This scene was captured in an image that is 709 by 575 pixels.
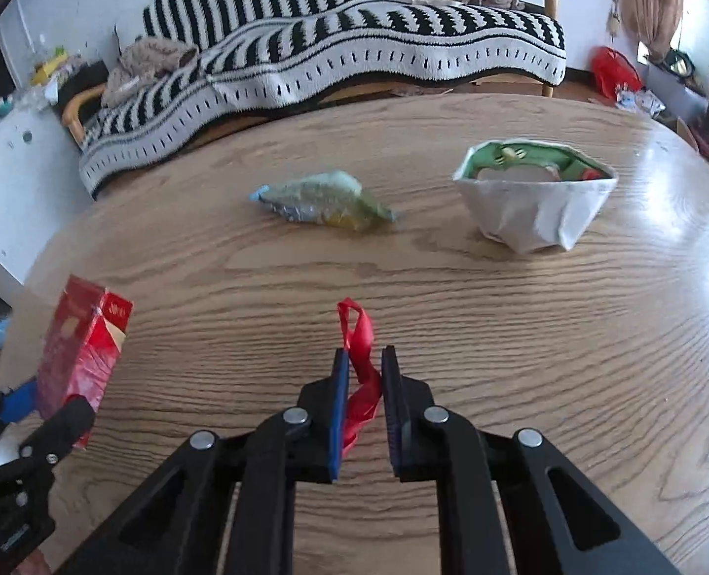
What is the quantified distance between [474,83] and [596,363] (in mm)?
875

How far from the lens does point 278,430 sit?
70mm

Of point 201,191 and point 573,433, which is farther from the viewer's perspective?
point 201,191

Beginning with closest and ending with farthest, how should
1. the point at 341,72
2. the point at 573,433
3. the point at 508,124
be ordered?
the point at 573,433
the point at 508,124
the point at 341,72

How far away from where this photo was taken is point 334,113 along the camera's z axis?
0.279 metres

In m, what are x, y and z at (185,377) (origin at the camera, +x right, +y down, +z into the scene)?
(-0.098, 0.052, 0.150)

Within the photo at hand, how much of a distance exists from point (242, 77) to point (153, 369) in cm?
72.6

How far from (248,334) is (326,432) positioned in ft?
0.330

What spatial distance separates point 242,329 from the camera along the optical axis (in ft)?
0.526

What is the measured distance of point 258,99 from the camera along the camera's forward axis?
24.80 inches

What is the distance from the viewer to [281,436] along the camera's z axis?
0.225ft

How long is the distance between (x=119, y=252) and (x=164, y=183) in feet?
0.319

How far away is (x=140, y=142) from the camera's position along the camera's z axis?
646 mm

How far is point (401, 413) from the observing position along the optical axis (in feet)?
0.256

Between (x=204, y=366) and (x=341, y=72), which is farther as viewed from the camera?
(x=341, y=72)

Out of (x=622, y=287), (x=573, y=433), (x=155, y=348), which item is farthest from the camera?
(x=155, y=348)

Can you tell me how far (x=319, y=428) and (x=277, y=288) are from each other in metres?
0.110

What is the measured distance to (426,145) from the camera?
0.222 m

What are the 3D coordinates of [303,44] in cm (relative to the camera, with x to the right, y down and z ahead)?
(-13.2, -59.2, 55.5)

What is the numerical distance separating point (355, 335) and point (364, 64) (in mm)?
743

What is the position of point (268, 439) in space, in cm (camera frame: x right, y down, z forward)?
(-2.2, 3.8, 6.7)

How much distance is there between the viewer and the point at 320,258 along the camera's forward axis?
17.7 cm

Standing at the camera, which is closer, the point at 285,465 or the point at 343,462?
the point at 285,465
